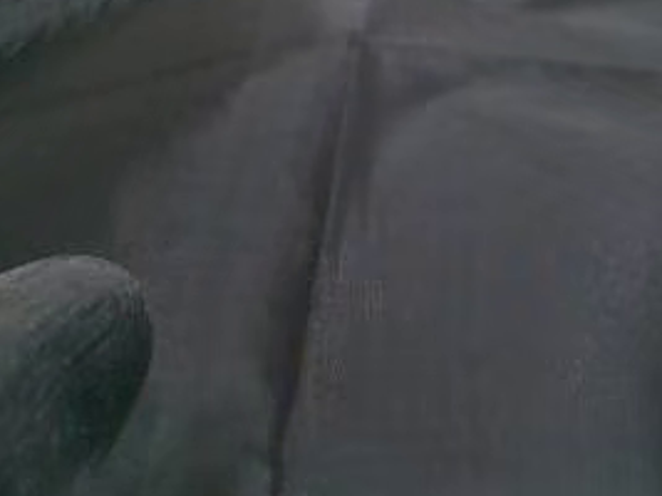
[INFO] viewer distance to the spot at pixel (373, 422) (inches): 5.9
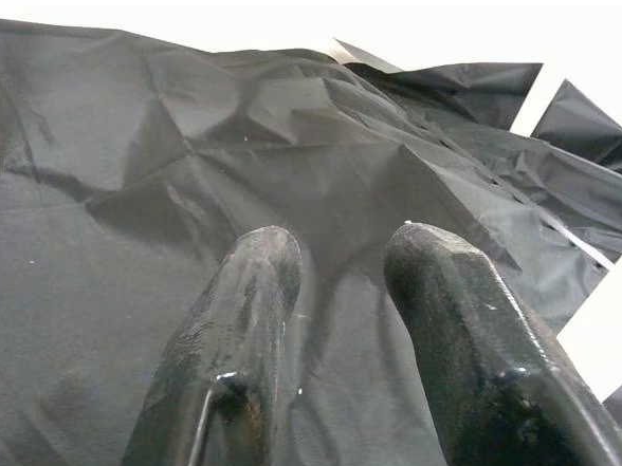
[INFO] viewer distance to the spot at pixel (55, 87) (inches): 12.8
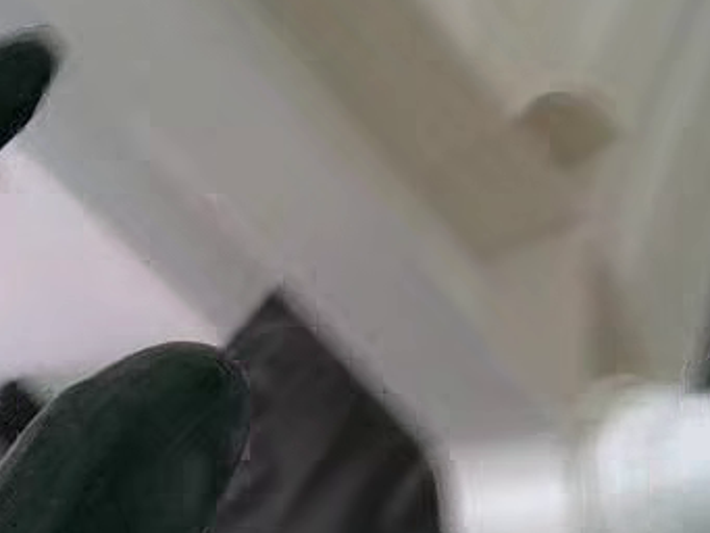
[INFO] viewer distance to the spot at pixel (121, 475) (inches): 2.9
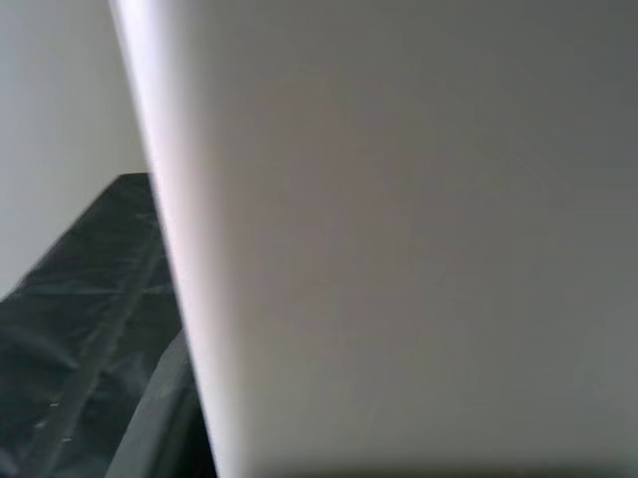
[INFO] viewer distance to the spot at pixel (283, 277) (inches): 2.5
